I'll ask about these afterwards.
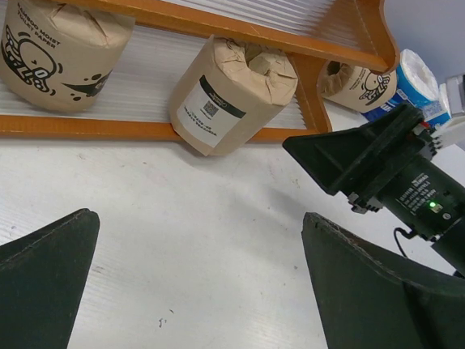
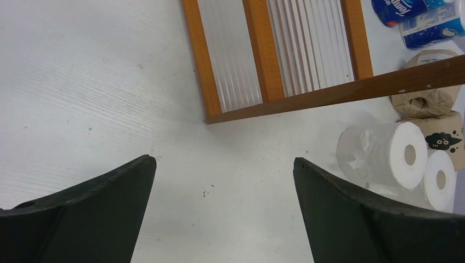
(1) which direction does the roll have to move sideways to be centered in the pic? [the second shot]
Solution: Left.
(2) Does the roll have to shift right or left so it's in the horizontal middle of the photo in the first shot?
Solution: Right.
